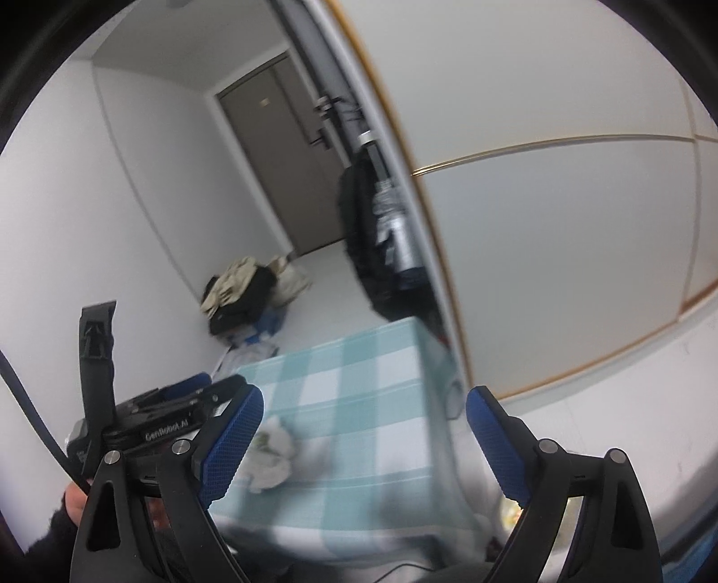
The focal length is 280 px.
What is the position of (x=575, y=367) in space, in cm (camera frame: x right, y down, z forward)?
(53.8, 14.4, 55.0)

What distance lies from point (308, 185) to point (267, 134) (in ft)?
2.21

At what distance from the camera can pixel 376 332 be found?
530mm

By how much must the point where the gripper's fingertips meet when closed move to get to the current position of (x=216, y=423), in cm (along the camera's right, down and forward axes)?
(-5.3, 0.3, -4.8)

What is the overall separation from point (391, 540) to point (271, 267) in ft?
6.08

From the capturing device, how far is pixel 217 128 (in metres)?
1.92

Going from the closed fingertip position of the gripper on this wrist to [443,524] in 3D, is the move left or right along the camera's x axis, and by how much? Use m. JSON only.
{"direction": "right", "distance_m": 0.085}

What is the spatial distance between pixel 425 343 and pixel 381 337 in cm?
9.3

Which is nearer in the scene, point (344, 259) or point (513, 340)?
point (513, 340)

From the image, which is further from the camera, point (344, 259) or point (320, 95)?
point (344, 259)

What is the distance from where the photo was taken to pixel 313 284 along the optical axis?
79.36 inches

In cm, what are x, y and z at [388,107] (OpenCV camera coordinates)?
(3.1, -26.8, 29.2)

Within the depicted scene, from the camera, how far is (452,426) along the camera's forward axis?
2.407 feet

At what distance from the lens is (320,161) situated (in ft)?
7.41

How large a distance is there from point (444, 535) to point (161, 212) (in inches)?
72.91

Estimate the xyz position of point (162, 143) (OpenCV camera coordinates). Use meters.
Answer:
(-1.384, -1.148, 1.246)

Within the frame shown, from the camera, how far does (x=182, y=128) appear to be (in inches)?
56.96

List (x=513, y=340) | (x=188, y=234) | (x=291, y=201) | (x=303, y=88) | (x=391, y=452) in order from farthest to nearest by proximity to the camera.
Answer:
(x=291, y=201) > (x=303, y=88) > (x=188, y=234) > (x=513, y=340) > (x=391, y=452)

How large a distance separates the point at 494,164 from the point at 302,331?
135.8 centimetres

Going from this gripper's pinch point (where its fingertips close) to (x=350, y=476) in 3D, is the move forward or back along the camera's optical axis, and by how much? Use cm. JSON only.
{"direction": "forward", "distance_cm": 18.2}

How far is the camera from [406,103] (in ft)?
0.94

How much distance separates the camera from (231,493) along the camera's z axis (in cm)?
33.8

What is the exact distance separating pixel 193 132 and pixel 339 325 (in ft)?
6.56

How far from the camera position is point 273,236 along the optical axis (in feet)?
8.50

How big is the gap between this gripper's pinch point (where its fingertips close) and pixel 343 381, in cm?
34.2

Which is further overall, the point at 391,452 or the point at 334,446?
the point at 334,446

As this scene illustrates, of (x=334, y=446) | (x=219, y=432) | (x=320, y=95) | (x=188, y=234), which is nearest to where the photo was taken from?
(x=219, y=432)
